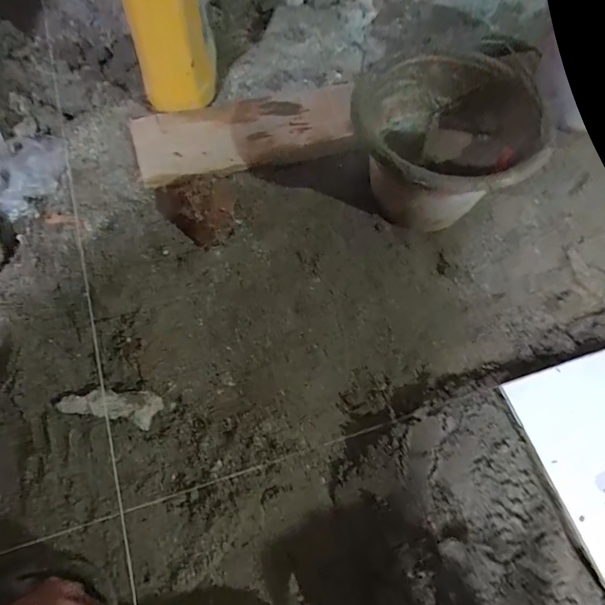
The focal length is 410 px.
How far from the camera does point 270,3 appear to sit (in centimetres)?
84.6

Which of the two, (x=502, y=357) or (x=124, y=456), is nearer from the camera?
(x=124, y=456)

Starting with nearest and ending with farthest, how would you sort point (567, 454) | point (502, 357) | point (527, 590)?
1. point (527, 590)
2. point (567, 454)
3. point (502, 357)

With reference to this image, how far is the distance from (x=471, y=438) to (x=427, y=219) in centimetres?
31.1

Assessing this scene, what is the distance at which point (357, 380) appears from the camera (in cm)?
53.4

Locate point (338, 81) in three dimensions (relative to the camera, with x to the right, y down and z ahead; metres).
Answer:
(0.064, -0.399, 0.740)

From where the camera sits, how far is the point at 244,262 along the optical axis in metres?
0.602

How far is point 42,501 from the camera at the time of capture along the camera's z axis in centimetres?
44.8

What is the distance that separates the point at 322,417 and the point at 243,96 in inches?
22.70

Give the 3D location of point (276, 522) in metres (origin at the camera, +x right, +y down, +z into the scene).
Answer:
(-0.029, 0.248, 0.461)

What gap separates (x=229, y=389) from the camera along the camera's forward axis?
20.47 inches

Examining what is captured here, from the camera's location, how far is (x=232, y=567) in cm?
43.8

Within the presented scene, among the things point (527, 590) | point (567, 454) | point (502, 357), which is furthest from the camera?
point (502, 357)

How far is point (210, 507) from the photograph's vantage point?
449 mm

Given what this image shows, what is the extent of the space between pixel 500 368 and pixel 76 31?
3.355 feet

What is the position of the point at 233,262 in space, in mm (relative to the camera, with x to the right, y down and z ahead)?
(-101, -59, 602)

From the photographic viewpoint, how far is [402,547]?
427 mm

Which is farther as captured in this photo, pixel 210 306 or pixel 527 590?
pixel 210 306

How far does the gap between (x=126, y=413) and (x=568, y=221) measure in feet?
2.312

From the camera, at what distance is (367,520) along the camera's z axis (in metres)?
0.453

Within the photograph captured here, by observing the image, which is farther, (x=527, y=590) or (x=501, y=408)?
(x=501, y=408)

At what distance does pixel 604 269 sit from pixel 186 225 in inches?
24.59

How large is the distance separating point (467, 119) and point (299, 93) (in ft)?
0.949
